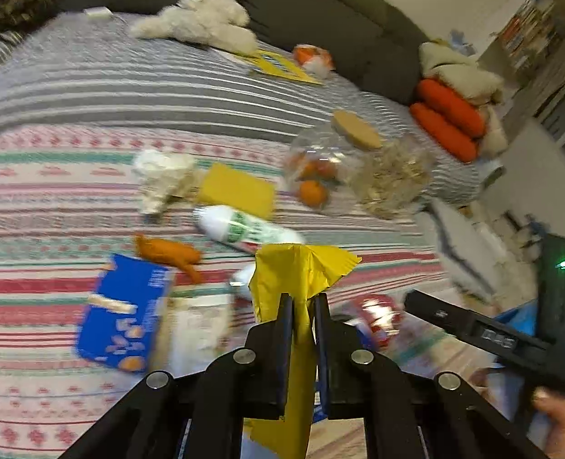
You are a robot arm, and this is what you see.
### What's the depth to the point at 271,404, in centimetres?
6.4cm

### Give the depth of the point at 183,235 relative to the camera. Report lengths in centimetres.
28.1cm

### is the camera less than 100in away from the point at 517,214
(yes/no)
yes

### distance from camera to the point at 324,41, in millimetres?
833mm

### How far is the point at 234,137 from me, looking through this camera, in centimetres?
42.4cm

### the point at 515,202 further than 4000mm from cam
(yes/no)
no

